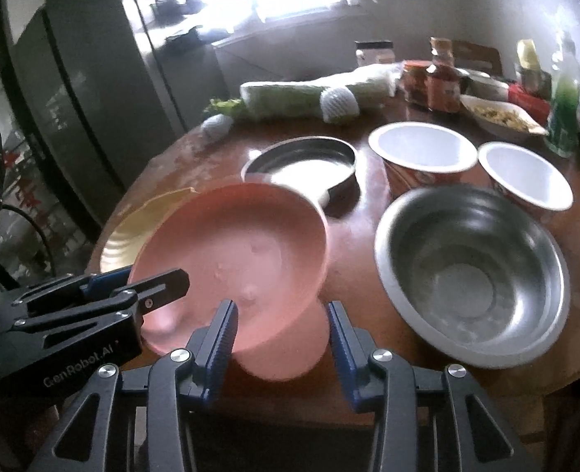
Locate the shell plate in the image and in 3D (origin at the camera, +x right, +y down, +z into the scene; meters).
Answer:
(132, 230), at (-0.202, -0.008, 0.284)

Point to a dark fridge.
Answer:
[83,93]

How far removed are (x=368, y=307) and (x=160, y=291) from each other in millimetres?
136

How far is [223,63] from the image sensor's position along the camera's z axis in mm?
1199

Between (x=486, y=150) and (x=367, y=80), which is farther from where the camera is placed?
(x=367, y=80)

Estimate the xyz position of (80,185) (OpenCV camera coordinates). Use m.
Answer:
(-1.263, -0.315, 1.131)

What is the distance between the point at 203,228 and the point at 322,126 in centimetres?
31.7

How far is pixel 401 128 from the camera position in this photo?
246 millimetres

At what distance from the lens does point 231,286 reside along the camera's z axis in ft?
0.536

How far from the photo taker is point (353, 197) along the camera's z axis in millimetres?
258

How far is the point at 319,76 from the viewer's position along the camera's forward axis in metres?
1.195

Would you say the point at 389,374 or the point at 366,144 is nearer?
the point at 389,374

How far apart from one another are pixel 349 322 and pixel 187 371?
6.5cm

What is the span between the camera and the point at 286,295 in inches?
5.84

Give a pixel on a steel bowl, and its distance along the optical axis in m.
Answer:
(470, 271), 0.161 m

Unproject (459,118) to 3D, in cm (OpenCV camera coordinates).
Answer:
(30.8, -21.3, 35.0)

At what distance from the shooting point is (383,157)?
20.4 cm

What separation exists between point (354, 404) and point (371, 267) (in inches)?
5.38

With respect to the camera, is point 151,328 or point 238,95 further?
point 238,95

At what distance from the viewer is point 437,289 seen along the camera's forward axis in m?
0.160

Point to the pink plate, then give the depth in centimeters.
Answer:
(239, 246), 18.6 centimeters
